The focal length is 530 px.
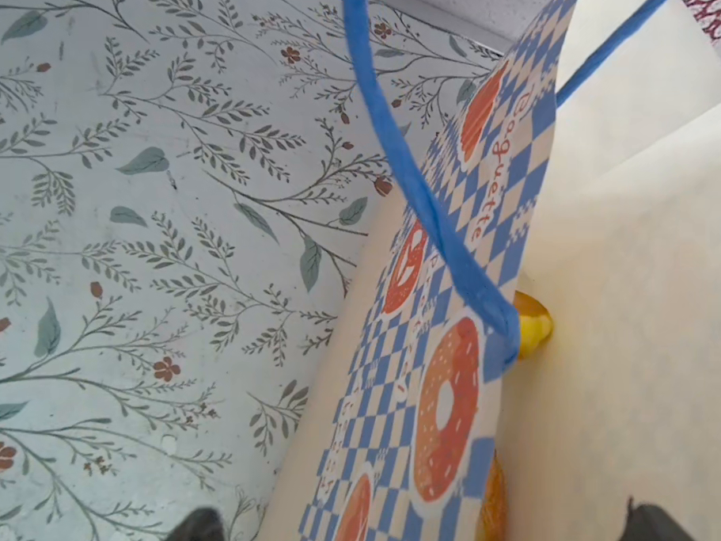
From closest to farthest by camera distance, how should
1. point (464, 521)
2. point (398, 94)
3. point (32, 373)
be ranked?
point (464, 521) < point (32, 373) < point (398, 94)

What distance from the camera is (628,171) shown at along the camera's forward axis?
27.4 cm

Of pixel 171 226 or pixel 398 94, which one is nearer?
pixel 171 226

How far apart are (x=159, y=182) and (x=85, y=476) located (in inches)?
6.90

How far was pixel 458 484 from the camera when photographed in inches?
4.88

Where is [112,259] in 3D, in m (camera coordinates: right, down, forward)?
(-0.155, -0.008, 0.368)

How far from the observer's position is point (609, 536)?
0.259m

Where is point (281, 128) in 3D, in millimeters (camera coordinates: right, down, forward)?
(-60, -105, 425)

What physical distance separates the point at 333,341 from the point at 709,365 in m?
0.235

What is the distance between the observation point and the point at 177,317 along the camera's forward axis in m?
0.369

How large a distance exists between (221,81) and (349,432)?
0.951 feet

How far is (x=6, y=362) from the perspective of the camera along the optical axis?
0.339 m

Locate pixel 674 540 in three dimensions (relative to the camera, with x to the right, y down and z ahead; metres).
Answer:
(0.047, 0.038, 0.076)

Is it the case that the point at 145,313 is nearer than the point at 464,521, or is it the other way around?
the point at 464,521

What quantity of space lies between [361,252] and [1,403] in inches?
9.04

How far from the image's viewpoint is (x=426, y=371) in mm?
174

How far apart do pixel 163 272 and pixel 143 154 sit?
80 millimetres

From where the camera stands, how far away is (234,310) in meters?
0.380

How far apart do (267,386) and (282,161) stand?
0.157 metres

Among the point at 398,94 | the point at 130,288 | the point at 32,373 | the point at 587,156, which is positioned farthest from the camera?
the point at 398,94

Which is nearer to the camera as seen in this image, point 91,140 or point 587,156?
point 587,156

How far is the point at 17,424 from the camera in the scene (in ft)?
1.094

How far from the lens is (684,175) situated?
0.257m
